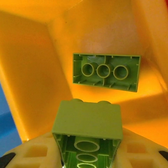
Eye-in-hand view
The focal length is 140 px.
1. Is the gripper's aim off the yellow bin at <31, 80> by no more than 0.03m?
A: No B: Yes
A: No
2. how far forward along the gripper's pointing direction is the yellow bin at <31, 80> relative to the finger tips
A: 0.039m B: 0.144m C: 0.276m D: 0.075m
A: 0.039m
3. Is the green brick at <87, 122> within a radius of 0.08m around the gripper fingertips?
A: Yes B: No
A: Yes
